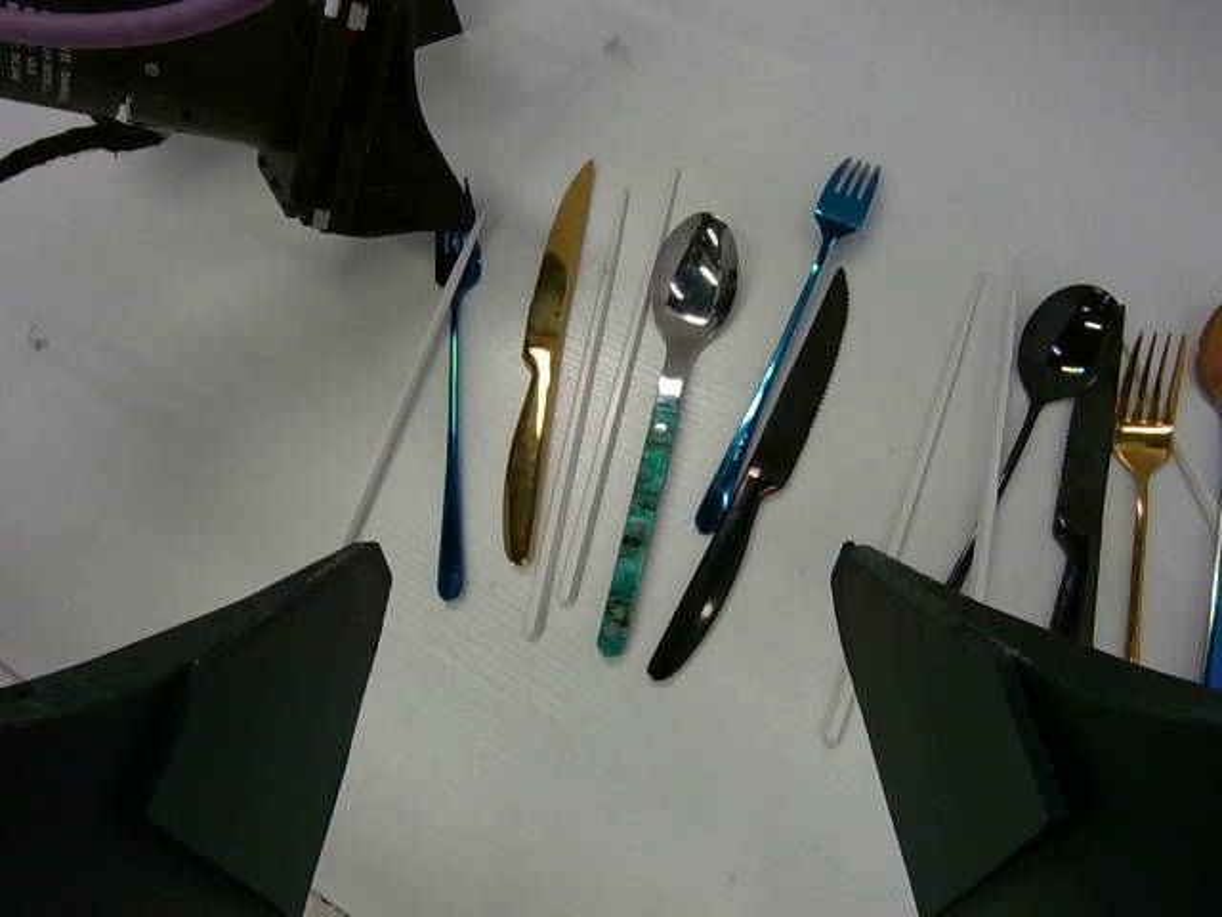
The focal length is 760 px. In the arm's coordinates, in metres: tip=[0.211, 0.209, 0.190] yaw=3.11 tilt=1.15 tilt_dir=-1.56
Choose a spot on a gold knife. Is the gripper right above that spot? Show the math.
Gold knife: at (539, 383)
Going straight down, the gripper lands at: (648, 627)
Error right in the image ≈ -0.051 m
Error up in the image ≈ 0.114 m
Image right, in the arm's axes = (cos(yaw), sin(yaw)) = (cos(3.11), sin(3.11)) = (-1.000, 0.032)
Image up, in the arm's axes = (-sin(yaw), cos(yaw)) = (-0.032, -1.000)
Move = error right · image right + error up · image up = -0.051 · (-1.000, 0.032) + 0.114 · (-0.032, -1.000) = (0.047, -0.116) m
Goal = tip + move = (0.211, 0.209) + (0.047, -0.116) = (0.258, 0.093) m
Distance to move = √(0.047² + (-0.116)²) = 0.125 m
Lined up (within 0.02 m)? 0.125 ≥ 0.02, so no
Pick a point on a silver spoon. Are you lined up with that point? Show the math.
Silver spoon: at (673, 363)
Going straight down, the gripper lands at: (648, 627)
Error right in the image ≈ 0.013 m
Error up in the image ≈ 0.121 m
Image right, in the arm's axes = (cos(yaw), sin(yaw)) = (cos(3.11), sin(3.11)) = (-1.000, 0.032)
Image up, in the arm's axes = (-sin(yaw), cos(yaw)) = (-0.032, -1.000)
Move = error right · image right + error up · image up = 0.013 · (-1.000, 0.032) + 0.121 · (-0.032, -1.000) = (-0.017, -0.121) m
Goal = tip + move = (0.211, 0.209) + (-0.017, -0.121) = (0.194, 0.088) m
Distance to move = √((-0.017)² + (-0.121)²) = 0.122 m
Lined up (within 0.02 m)? 0.122 ≥ 0.02, so no
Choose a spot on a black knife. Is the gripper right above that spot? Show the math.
Black knife: at (718, 564)
Going straight down, the gripper lands at: (648, 627)
Error right in the image ≈ 0.031 m
Error up in the image ≈ 0.026 m
Image right, in the arm's axes = (cos(yaw), sin(yaw)) = (cos(3.11), sin(3.11)) = (-1.000, 0.032)
Image up, in the arm's axes = (-sin(yaw), cos(yaw)) = (-0.032, -1.000)
Move = error right · image right + error up · image up = 0.031 · (-1.000, 0.032) + 0.026 · (-0.032, -1.000) = (-0.032, -0.025) m
Goal = tip + move = (0.211, 0.209) + (-0.032, -0.025) = (0.179, 0.184) m
Distance to move = √((-0.032)² + (-0.025)²) = 0.041 m
Lined up (within 0.02 m)? 0.041 ≥ 0.02, so no
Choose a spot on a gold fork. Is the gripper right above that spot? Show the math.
Gold fork: at (1142, 440)
Going straight down, the gripper lands at: (648, 627)
Error right in the image ≈ 0.221 m
Error up in the image ≈ 0.078 m
Image right, in the arm's axes = (cos(yaw), sin(yaw)) = (cos(3.11), sin(3.11)) = (-1.000, 0.032)
Image up, in the arm's axes = (-sin(yaw), cos(yaw)) = (-0.032, -1.000)
Move = error right · image right + error up · image up = 0.221 · (-1.000, 0.032) + 0.078 · (-0.032, -1.000) = (-0.223, -0.071) m
Goal = tip + move = (0.211, 0.209) + (-0.223, -0.071) = (-0.012, 0.138) m
Distance to move = √((-0.223)² + (-0.071)²) = 0.234 m
Lined up (within 0.02 m)? 0.234 ≥ 0.02, so no
